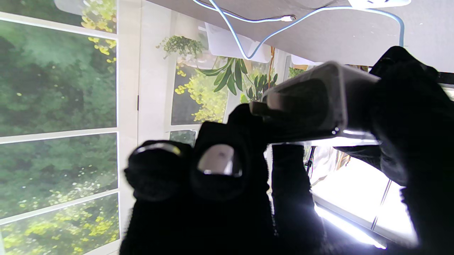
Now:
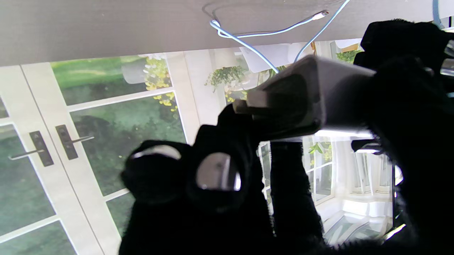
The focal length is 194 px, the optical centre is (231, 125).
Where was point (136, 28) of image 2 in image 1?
out of view
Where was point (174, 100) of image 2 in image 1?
[114, 50]
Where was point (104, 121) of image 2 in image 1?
[7, 43]
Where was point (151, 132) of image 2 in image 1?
[73, 78]
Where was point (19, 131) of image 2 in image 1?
out of view
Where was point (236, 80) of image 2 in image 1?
[192, 55]
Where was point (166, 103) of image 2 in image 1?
[103, 51]
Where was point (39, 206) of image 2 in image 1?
out of view
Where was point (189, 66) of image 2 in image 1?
[144, 19]
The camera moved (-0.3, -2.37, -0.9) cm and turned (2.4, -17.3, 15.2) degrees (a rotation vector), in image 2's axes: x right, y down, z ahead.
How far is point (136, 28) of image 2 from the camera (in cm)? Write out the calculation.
Same point in image 1: out of view, so can't triangulate
Estimated depth ~ 24.1 cm
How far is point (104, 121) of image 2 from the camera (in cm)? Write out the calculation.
Same point in image 1: (7, 43)
Lens distortion: too large to triangulate
Estimated depth ~ 42.1 cm
